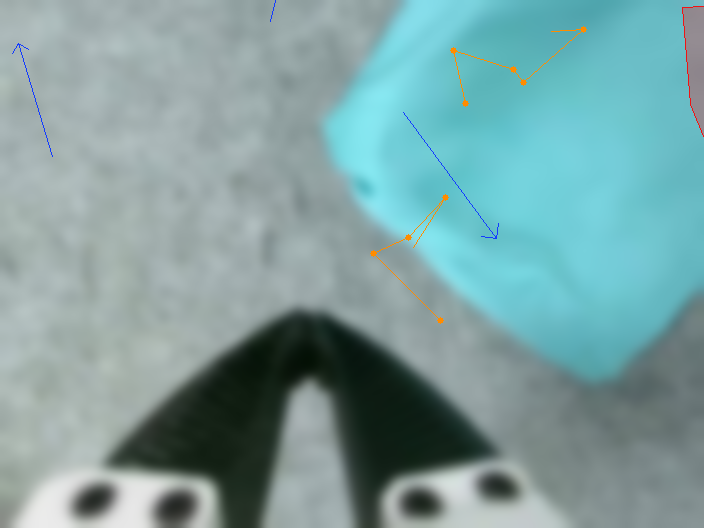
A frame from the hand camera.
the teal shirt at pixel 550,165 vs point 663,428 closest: the teal shirt at pixel 550,165
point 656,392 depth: 10 inches
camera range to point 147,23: 9 inches
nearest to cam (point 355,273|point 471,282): point 471,282
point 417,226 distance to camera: 8 inches
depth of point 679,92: 8 inches
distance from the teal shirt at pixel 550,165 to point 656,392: 5 inches
